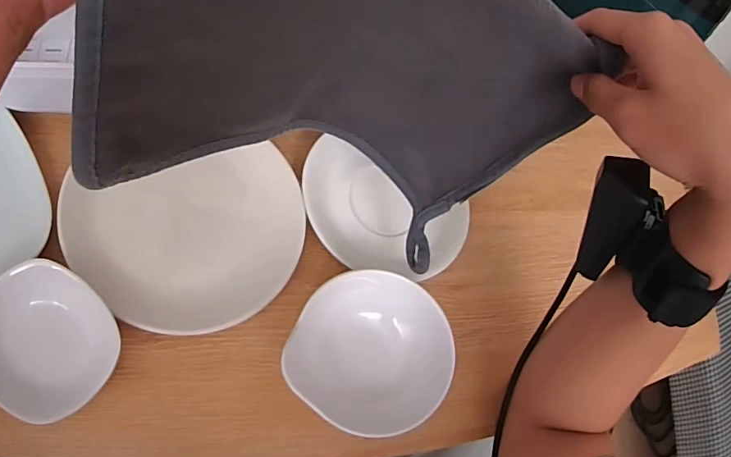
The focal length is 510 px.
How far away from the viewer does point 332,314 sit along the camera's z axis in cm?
32.3

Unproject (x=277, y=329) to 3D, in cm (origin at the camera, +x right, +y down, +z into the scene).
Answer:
(-5.9, 7.1, 34.7)

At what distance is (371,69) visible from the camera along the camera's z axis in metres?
0.254

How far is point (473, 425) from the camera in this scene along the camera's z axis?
370 mm

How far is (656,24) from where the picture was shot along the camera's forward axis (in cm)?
19.7

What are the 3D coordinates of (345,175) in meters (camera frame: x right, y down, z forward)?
(-0.016, -0.043, 0.402)

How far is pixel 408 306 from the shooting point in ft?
1.122

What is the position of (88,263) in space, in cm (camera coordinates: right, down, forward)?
(-18.1, 2.8, 29.8)

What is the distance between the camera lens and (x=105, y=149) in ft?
0.556

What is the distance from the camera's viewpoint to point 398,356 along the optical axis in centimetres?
33.3

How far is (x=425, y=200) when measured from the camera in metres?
0.339

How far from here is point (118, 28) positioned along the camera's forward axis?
0.136 m

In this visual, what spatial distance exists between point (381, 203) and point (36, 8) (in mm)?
322
